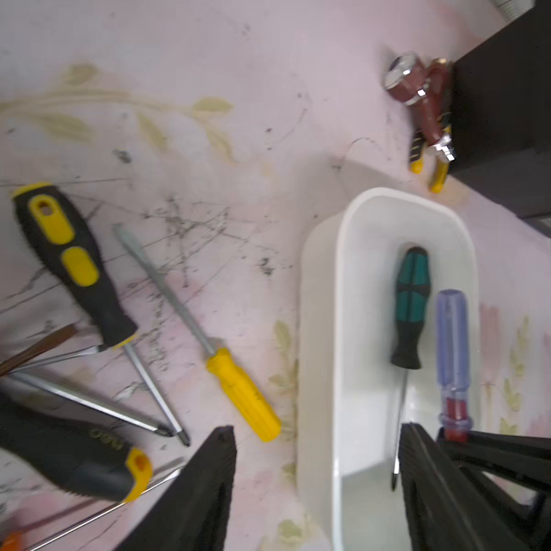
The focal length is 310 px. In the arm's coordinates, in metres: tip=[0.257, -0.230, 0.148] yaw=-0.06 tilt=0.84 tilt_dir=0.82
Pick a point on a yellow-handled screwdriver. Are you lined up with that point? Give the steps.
Yellow-handled screwdriver: at (242, 394)
Where the gripper would land if it went straight down: (199, 376)
Gap right in the picture ≈ 0.024 m
Gap up in the picture ≈ -0.011 m
Picture right, in the arm's axes = (cos(yaw), sin(yaw)) = (cos(-0.06), sin(-0.06)) = (0.998, -0.060)
Picture up, in the arm's axes = (-sin(yaw), cos(yaw)) = (0.060, 0.998)
Move = gap right × picture right + gap up × picture up = 0.024 × (0.998, -0.060) + (-0.011) × (0.060, 0.998) = (0.023, -0.012) m
New position = tip + move = (0.257, -0.230) + (0.023, -0.012) = (0.280, -0.242) m
Distance to move = √(0.023² + (-0.012)²) = 0.026 m
Lined up (within 0.02 m)? 0.026 ≥ 0.02, so no
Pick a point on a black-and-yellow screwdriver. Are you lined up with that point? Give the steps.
Black-and-yellow screwdriver: at (73, 257)
Where the gripper would land if it went straight down: (199, 376)
Gap right in the picture ≈ -0.069 m
Gap up in the picture ≈ 0.064 m
Picture right, in the arm's axes = (cos(yaw), sin(yaw)) = (cos(-0.06), sin(-0.06)) = (0.998, -0.060)
Picture up, in the arm's axes = (-sin(yaw), cos(yaw)) = (0.060, 0.998)
Move = gap right × picture right + gap up × picture up = -0.069 × (0.998, -0.060) + 0.064 × (0.060, 0.998) = (-0.065, 0.068) m
New position = tip + move = (0.257, -0.230) + (-0.065, 0.068) = (0.192, -0.162) m
Distance to move = √((-0.065)² + 0.068²) = 0.094 m
Lined up (within 0.02 m)? 0.094 ≥ 0.02, so no
